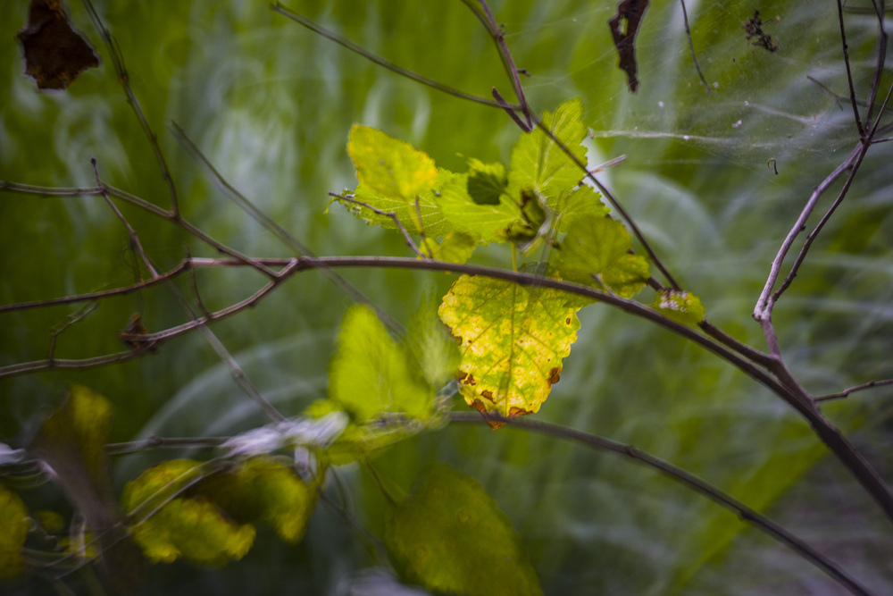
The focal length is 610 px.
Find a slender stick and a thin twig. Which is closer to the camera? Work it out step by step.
Slender stick: at (613, 201), depth ≈ 19.3 cm
Thin twig: at (275, 227), depth ≈ 27.3 cm
Compare the depths: 19.3 < 27.3
Answer: slender stick
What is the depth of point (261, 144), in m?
0.276
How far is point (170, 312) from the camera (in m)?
0.267
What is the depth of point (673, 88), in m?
0.244
